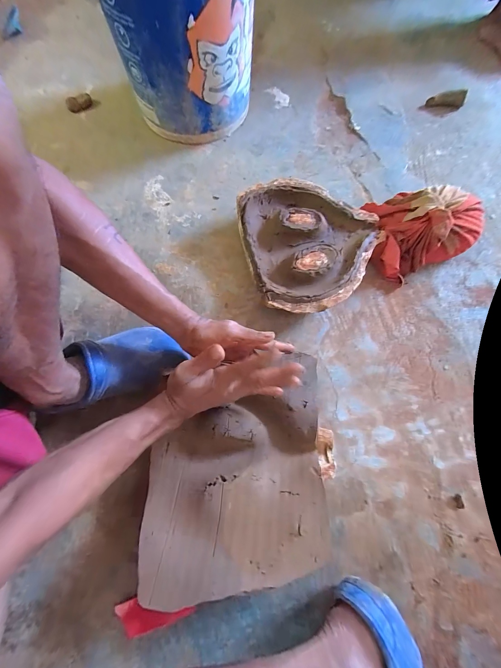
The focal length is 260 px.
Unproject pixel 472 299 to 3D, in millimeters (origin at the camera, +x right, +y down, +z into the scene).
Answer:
(435, -67, 519)

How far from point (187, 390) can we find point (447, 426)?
44.6 cm

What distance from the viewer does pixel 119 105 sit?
25.24 inches

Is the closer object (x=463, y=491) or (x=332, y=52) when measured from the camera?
(x=463, y=491)

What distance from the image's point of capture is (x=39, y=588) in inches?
15.29

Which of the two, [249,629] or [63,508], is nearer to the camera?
[63,508]

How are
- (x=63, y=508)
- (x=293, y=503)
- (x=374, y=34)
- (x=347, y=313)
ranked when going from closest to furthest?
1. (x=63, y=508)
2. (x=293, y=503)
3. (x=347, y=313)
4. (x=374, y=34)

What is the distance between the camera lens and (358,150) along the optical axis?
0.620 metres

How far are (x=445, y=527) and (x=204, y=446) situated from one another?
401 mm

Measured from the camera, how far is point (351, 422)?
0.461m

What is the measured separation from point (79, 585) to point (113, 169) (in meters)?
0.784

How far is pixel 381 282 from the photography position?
0.539 m

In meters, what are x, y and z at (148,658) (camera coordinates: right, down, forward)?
(-0.141, 0.448, 0.365)

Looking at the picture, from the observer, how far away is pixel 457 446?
448 mm

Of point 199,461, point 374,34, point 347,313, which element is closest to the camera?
point 199,461

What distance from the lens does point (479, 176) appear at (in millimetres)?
594

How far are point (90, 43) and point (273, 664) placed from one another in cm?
134.7

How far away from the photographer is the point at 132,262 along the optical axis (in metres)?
0.339

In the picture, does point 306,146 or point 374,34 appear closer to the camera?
point 306,146

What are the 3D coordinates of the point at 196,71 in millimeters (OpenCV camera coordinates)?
(-100, -488, 492)

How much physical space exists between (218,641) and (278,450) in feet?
0.892

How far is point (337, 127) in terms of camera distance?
2.106 ft

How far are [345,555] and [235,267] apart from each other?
0.524 meters
